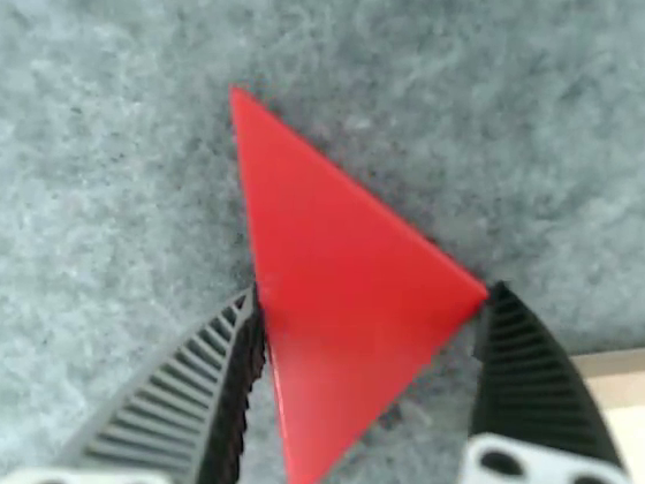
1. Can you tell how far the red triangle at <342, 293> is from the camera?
11.5 cm
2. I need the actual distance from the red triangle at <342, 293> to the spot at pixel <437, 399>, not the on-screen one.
4.7 cm
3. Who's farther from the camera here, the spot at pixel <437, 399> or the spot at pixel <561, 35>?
the spot at pixel <437, 399>
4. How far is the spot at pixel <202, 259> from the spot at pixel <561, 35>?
9.9 cm
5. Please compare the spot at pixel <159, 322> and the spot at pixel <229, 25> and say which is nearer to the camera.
the spot at pixel <229, 25>
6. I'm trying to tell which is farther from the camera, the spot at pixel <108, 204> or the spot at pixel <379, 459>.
the spot at pixel <379, 459>
